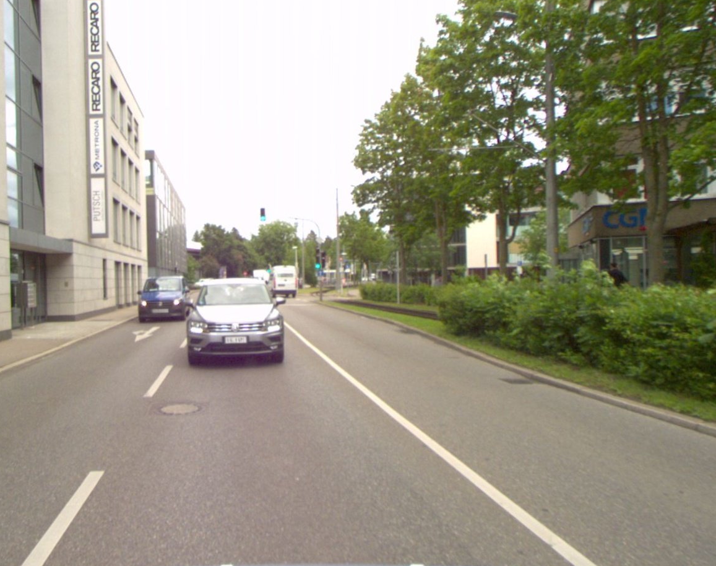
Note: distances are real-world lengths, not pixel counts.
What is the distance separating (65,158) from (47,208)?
2.15 m

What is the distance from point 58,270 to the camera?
67.1 feet

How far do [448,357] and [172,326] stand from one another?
11.1m

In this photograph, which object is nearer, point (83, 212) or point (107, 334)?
point (107, 334)

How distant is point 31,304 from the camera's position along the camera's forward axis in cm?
1707

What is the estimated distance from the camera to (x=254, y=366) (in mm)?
10901

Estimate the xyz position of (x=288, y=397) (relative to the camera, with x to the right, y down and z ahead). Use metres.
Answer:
(-1.09, 1.66, 8.11)

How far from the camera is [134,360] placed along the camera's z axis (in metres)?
11.6

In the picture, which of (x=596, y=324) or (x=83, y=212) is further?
(x=83, y=212)

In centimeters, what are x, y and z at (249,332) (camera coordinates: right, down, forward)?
(-202, 88, 984)

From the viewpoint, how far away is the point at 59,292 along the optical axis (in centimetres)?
2045

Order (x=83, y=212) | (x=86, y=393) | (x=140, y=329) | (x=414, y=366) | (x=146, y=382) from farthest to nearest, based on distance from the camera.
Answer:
(x=83, y=212) > (x=140, y=329) > (x=414, y=366) > (x=146, y=382) > (x=86, y=393)

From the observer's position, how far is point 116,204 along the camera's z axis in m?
28.8

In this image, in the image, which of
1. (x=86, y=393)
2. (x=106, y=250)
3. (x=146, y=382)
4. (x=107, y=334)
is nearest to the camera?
(x=86, y=393)

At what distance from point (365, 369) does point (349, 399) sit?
288 centimetres

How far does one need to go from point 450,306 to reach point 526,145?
9.32 metres

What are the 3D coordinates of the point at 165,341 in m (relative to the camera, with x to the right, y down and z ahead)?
(-5.56, 1.67, 15.21)

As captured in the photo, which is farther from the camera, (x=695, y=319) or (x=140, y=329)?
(x=140, y=329)

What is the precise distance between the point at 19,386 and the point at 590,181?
17.2 metres

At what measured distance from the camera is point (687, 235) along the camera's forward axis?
24971mm

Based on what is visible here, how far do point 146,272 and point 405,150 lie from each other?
2041cm

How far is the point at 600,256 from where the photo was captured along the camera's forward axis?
2675 centimetres

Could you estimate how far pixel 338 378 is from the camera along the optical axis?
10060mm
